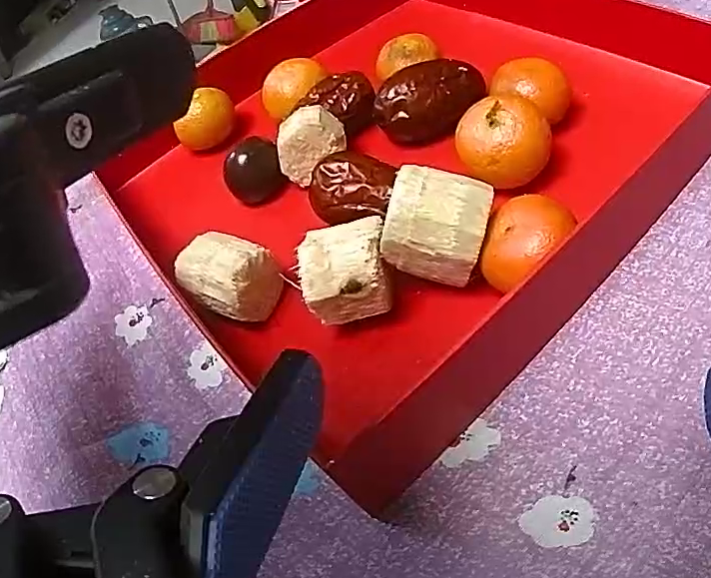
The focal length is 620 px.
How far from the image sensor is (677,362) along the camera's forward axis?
165 millimetres

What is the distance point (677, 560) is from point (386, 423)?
0.082 m

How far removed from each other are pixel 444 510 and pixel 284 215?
0.145 m

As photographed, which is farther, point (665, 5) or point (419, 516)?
point (665, 5)

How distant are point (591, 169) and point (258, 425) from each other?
0.183 m

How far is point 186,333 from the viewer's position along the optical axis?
23.7 cm

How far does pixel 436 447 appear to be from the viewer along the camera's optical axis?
0.559 feet

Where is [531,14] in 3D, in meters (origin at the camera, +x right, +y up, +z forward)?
(0.091, 0.148, 0.297)

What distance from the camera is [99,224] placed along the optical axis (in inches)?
11.75

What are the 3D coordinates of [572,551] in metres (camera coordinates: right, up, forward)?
(0.052, -0.070, 0.143)

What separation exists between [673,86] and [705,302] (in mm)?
124

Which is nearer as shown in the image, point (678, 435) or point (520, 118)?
point (678, 435)

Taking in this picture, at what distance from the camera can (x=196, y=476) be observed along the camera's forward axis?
0.085 metres

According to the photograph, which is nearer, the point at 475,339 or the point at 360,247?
the point at 475,339

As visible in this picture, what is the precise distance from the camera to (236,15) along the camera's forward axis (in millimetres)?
2170

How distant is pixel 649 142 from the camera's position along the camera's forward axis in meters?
0.225

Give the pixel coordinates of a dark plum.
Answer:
(253, 169)

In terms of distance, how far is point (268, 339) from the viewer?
21.9 cm
